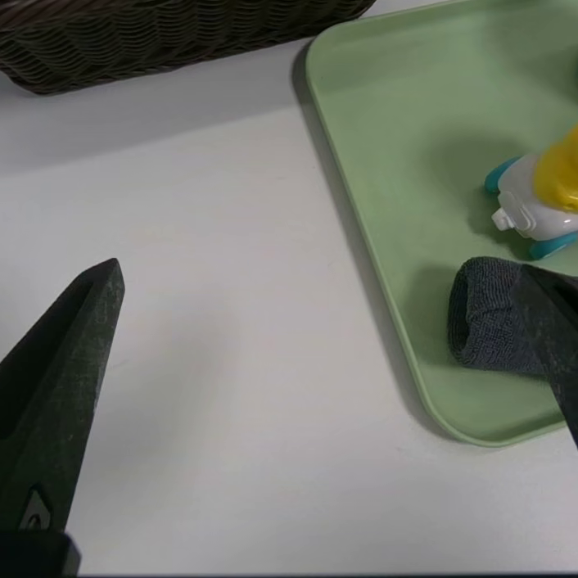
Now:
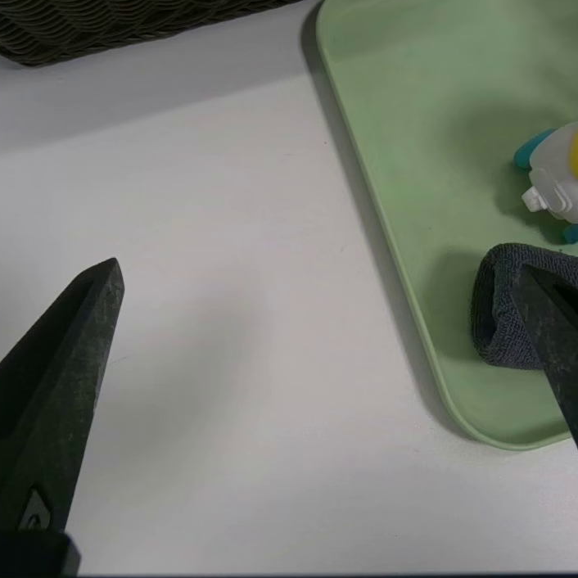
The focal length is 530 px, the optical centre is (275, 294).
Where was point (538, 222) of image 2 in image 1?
[506, 240]
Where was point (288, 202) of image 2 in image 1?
[280, 221]
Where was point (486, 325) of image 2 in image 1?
[461, 332]
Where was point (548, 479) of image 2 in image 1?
[524, 475]
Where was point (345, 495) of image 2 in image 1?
[333, 491]
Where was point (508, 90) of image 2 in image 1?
[478, 123]
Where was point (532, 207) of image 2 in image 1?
[501, 226]
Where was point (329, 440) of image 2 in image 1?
[318, 439]
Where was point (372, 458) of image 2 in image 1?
[358, 456]
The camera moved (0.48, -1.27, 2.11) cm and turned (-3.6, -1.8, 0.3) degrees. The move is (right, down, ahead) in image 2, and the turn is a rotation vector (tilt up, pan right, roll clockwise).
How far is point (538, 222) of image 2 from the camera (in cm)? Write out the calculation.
In image 1: (506, 240)
Lens distortion: small
Corrected for the turn = (506, 240) rotated by (3.6, 1.8, -0.3) degrees = (528, 204)
Shift in y = 204 - 222 = -18 px
Pixels from centre = 204 - 294 = -90 px
Depth = (focal length × move down - pixels from centre × move ahead) / shift = (530 × (-1.27) - (-90) × 2.11) / (-18) = (-673.1 - (-189.9)) / (-18) = -483.2 / (-18) = 26.8 cm
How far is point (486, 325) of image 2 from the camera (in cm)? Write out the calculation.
In image 1: (461, 332)
Lens distortion: small
Corrected for the turn = (461, 332) rotated by (3.6, 1.8, -0.3) degrees = (480, 298)
Shift in y = 298 - 325 = -27 px
Pixels from centre = 298 - 294 = 4 px
Depth = (focal length × move down - pixels from centre × move ahead) / shift = (530 × (-1.27) - 4 × 2.11) / (-27) = (-673.1 - 8.44) / (-27) = -681.54 / (-27) = 25.2 cm
